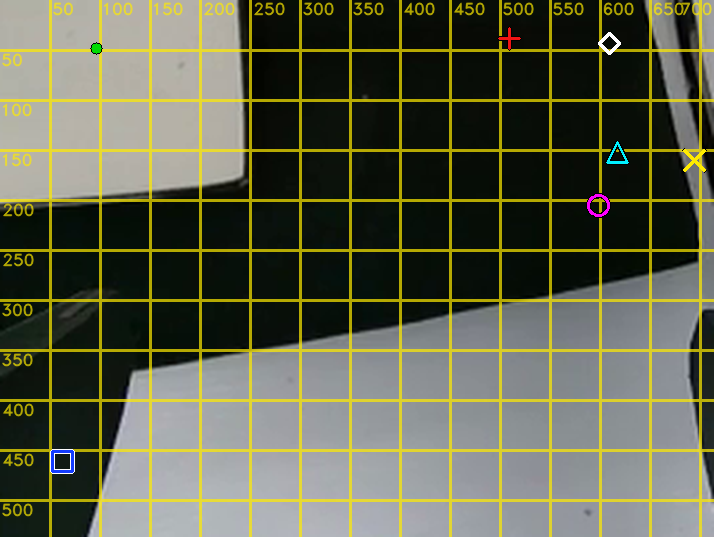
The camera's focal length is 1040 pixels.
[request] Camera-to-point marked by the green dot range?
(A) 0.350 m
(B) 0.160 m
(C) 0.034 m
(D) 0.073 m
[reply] A
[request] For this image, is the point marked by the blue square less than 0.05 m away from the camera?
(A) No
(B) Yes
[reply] A
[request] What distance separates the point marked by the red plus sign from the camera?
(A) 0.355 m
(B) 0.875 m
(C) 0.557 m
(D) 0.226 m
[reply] A
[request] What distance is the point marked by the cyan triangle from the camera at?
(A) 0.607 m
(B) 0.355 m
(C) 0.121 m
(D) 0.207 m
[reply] B
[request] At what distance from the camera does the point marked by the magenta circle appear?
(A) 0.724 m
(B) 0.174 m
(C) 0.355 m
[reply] C
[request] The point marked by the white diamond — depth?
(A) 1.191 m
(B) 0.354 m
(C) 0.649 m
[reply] B
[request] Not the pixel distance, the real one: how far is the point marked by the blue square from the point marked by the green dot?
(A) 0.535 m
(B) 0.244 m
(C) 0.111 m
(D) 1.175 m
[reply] B
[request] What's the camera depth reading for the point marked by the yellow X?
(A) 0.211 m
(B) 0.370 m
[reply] B
